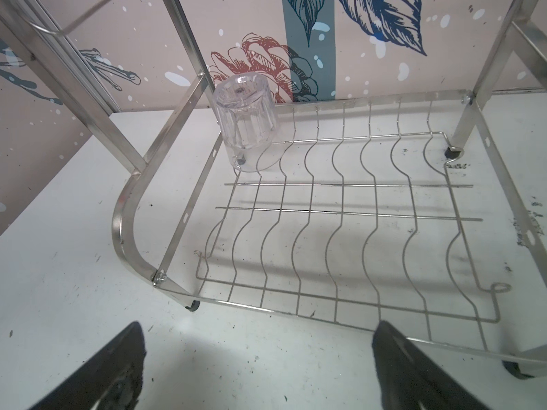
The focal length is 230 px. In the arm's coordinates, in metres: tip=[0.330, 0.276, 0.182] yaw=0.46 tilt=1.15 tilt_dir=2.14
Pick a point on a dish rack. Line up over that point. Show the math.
Dish rack: pixel (122, 226)
Going straight down, the gripper lands at: (299, 370)
Offset right in the image ≈ -0.121 m
Offset up in the image ≈ 0.083 m
Image right, in the arm's axes = (cos(yaw), sin(yaw)) = (cos(0.46), sin(0.46)) = (0.896, 0.444)
Image up, in the arm's axes = (-sin(yaw), cos(yaw)) = (-0.444, 0.896)
Move = offset right * image right + offset up * image up = -0.121 * (0.896, 0.444) + 0.083 * (-0.444, 0.896) = (-0.145, 0.021) m
Goal = tip + move = (0.330, 0.276) + (-0.145, 0.021) = (0.185, 0.297) m
Length of the move = sqrt((-0.145)^2 + 0.021^2) = 0.147 m
Lined up before the move (within 0.02 m)? 0.147 >= 0.02, so no
